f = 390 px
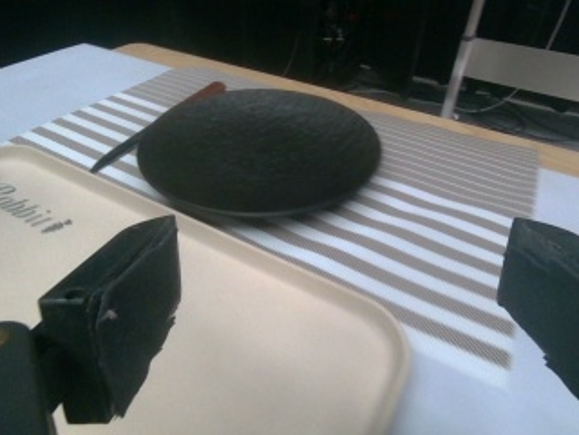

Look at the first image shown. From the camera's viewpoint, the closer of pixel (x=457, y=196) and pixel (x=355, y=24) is pixel (x=457, y=196).
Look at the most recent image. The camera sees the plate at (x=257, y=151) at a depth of 35.9 centimetres.
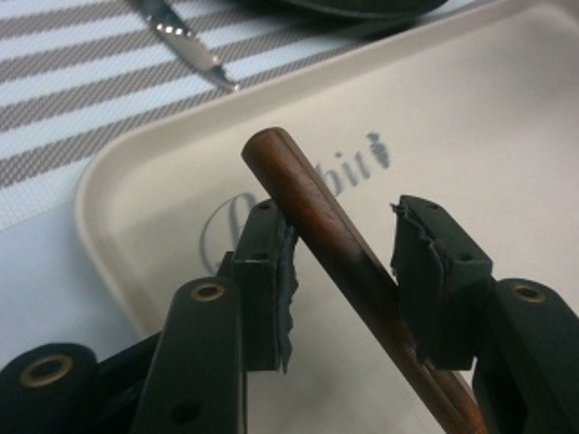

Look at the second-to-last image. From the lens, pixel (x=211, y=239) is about 26.9 centimetres away.
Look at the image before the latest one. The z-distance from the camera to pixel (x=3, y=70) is 51.7 centimetres.
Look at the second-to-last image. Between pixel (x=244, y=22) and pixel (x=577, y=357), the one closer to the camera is pixel (x=577, y=357).
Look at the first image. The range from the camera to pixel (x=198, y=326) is 22.5 centimetres.
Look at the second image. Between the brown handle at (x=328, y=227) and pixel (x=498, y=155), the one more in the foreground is the brown handle at (x=328, y=227).
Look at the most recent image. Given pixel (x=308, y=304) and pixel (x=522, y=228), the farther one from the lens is pixel (x=522, y=228).
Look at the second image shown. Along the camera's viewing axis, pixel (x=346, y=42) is 21.6 centimetres out.
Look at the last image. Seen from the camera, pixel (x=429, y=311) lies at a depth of 7.7 centimetres.
